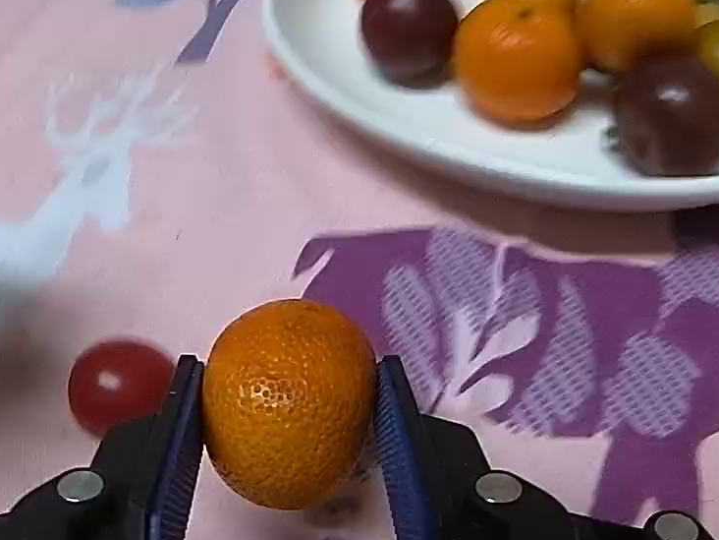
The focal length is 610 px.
<question>Is the orange at (290,374) thinner than 0.015 meters across? Yes or no?</question>
<answer>No.</answer>
<question>The red tomato at (121,378) stays put; if you carried the white plate at (312,5) there, would you move it right or left across the image?</question>
<answer>Left.</answer>
<question>Which side of the image would the orange at (290,374) move toward on its way to the red tomato at (121,378), the left or the right?</question>
<answer>Left.</answer>
